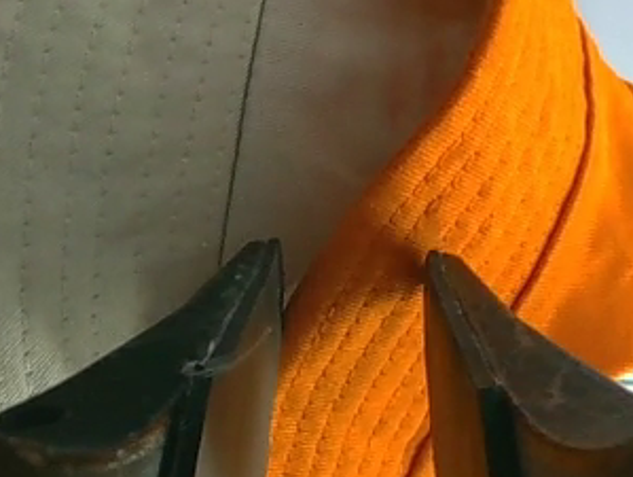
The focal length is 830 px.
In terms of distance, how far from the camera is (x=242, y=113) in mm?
161

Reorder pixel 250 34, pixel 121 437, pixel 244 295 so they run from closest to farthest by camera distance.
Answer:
pixel 121 437 → pixel 244 295 → pixel 250 34

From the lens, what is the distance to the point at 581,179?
16.5 centimetres

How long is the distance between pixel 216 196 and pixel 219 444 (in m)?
0.078

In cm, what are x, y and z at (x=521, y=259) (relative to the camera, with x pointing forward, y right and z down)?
(16.4, 4.1, 0.4)

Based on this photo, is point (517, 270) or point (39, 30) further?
point (517, 270)

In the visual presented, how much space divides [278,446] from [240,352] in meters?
0.062

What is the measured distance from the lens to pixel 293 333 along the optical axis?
0.153 m

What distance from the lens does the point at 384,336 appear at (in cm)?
15.8

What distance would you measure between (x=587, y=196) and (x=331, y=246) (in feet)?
0.187

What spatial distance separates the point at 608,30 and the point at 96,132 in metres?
0.792

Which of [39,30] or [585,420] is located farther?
[39,30]

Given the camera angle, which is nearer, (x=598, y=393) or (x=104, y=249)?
(x=598, y=393)

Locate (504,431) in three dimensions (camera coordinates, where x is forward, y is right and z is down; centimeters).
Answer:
(7.4, 1.7, 1.7)

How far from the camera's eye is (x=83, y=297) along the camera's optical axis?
152 mm

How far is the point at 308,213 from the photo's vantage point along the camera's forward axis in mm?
162

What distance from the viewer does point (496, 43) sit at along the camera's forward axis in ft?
0.471

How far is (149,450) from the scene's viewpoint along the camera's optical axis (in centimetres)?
6.4

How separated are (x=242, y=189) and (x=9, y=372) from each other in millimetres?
52

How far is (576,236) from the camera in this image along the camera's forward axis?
17.0 centimetres

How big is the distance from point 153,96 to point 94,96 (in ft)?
0.035

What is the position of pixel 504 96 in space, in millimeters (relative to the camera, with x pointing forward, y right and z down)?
(148, 34, -26)

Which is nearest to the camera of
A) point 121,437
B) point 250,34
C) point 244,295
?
point 121,437
